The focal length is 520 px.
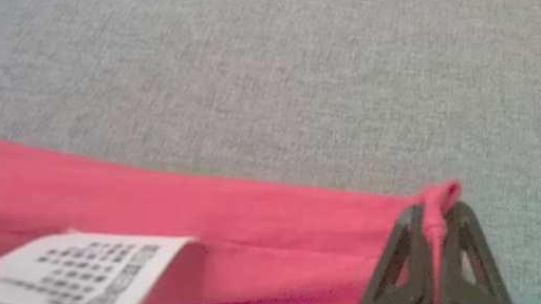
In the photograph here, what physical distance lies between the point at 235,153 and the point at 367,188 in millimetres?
45

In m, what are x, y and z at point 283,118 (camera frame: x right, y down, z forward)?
(0.005, -0.011, 0.188)

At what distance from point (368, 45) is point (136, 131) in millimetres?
87

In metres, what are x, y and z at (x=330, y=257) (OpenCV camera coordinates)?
(0.015, 0.028, 0.138)

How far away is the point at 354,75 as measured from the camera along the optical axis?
19.5 centimetres

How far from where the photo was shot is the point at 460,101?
0.181m

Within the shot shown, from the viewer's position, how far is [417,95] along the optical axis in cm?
18.6

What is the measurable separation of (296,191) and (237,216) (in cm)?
1.8

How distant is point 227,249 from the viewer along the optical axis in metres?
0.147

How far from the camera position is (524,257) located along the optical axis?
0.145 metres

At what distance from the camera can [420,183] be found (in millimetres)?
165

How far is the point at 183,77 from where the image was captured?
205mm

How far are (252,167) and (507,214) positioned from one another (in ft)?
0.276

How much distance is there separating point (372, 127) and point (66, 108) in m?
0.103

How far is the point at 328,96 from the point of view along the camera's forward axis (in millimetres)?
191

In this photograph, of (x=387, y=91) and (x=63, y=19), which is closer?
(x=387, y=91)

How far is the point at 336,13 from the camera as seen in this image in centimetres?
21.6

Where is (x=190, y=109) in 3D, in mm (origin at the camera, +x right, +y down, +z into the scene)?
(-26, -14, 195)

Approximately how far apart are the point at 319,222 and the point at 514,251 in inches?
2.39
